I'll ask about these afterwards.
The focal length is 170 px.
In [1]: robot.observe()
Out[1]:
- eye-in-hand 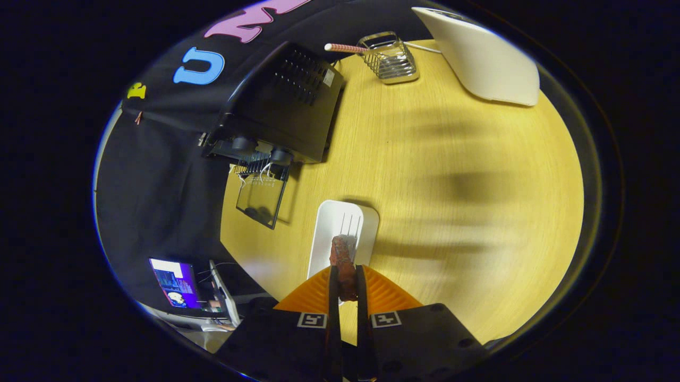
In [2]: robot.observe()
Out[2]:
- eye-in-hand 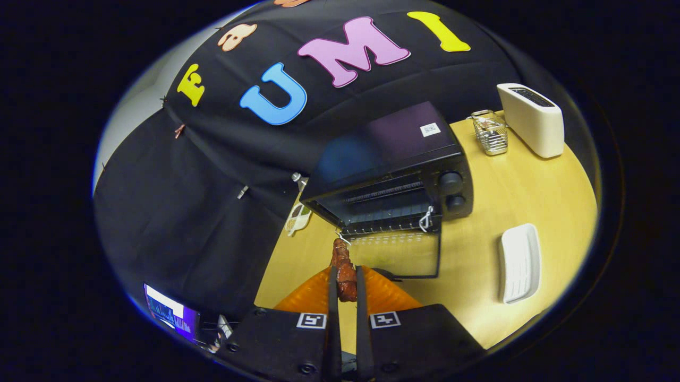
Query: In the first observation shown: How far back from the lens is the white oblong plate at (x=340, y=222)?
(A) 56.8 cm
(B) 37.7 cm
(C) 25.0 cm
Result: C
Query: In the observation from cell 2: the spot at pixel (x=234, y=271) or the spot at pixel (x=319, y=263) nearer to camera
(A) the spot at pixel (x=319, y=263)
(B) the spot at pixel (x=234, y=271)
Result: A
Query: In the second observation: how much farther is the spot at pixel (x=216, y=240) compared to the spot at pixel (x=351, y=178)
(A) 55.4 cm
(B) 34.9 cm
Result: A
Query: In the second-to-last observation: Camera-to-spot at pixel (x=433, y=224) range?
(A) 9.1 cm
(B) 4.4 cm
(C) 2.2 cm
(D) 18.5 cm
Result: D
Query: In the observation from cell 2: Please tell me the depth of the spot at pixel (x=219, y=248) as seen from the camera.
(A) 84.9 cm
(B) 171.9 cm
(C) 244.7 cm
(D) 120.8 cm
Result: A
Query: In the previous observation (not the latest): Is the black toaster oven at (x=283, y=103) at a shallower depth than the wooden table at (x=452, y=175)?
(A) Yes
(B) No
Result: B
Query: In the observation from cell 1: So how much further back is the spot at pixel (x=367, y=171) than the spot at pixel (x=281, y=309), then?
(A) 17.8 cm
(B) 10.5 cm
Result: A
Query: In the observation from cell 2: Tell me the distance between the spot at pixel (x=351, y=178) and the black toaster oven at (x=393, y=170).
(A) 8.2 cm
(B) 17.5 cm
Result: A
